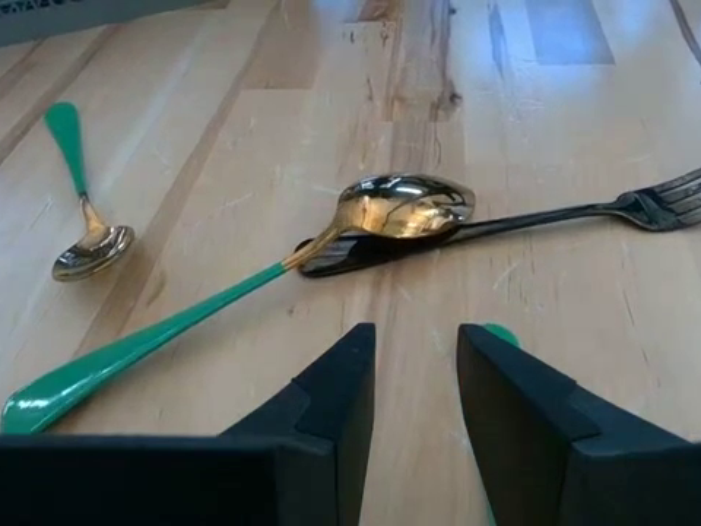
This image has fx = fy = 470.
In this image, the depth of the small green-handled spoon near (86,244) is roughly 0.214 m.
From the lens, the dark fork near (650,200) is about 0.197 m away.
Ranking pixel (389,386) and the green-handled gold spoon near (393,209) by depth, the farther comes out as the green-handled gold spoon near (393,209).
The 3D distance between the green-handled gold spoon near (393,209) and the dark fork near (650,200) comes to 0.111 m.
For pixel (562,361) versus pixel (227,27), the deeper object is pixel (227,27).
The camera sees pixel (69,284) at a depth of 0.203 m.
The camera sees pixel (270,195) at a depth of 0.226 m.
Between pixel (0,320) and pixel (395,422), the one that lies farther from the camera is pixel (0,320).
